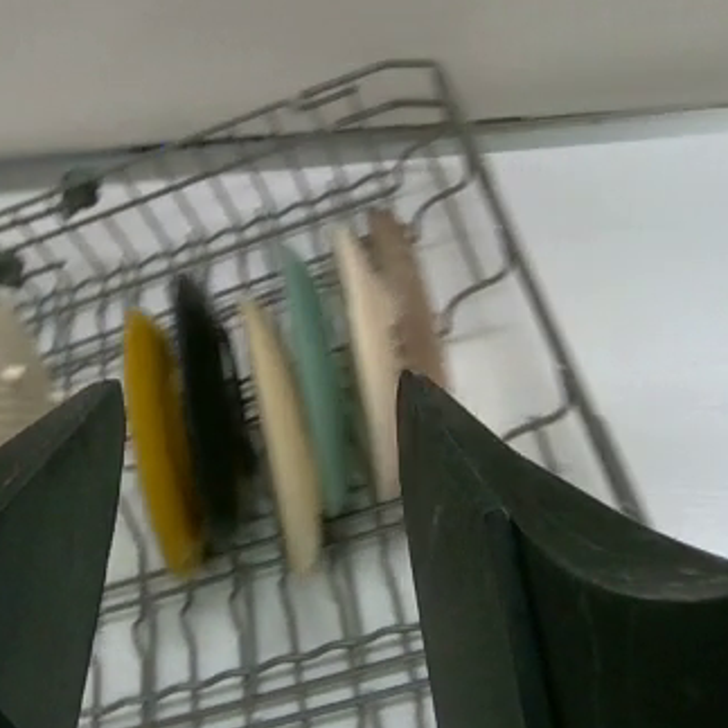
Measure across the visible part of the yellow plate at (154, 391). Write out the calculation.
Actual size ≈ 13.0 cm
Opposite edges: (138, 312), (181, 573)
Size in the image = √((181 - 138)² + (573 - 312)²) = 265 px
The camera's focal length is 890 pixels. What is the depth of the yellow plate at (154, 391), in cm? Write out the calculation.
Distance = focal length × actual size / size in the image = 890 × 13.0 / 265 = 43.7 cm
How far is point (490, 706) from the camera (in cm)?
7.7
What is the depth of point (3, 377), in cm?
47.7
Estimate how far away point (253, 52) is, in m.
0.686
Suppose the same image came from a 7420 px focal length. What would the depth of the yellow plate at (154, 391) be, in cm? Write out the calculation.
Distance = focal length × actual size / size in the image = 7420 × 13.0 / 265 = 364.0 cm
